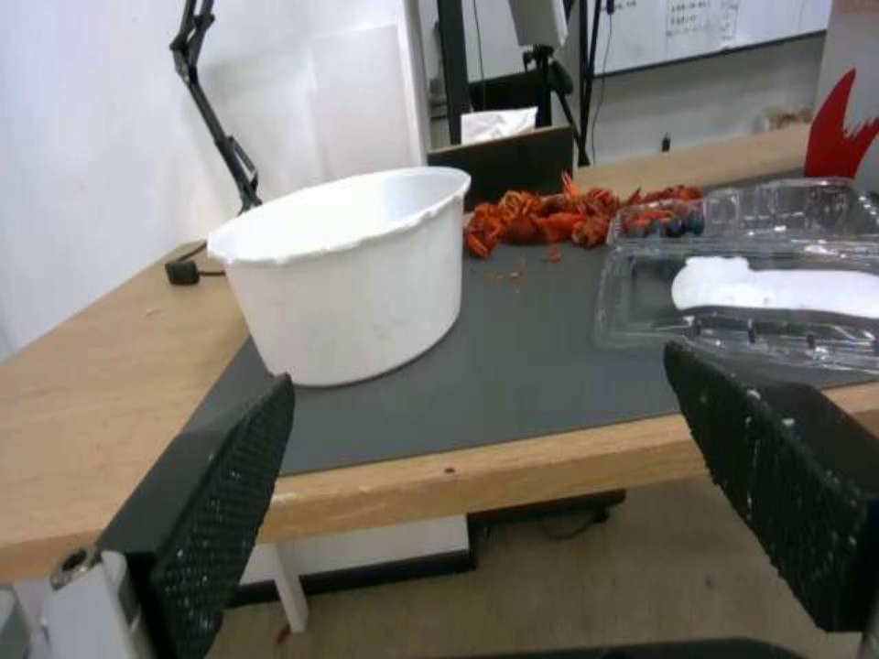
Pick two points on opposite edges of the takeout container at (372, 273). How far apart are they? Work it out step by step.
True size ≈ 17.6 cm
Endpoints: (241, 308), (460, 250)
Size in the image = √((460 − 241)² + (308 − 250)²) = 227 px
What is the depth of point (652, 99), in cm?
266.4
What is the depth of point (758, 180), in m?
0.592
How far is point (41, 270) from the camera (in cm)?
88.4
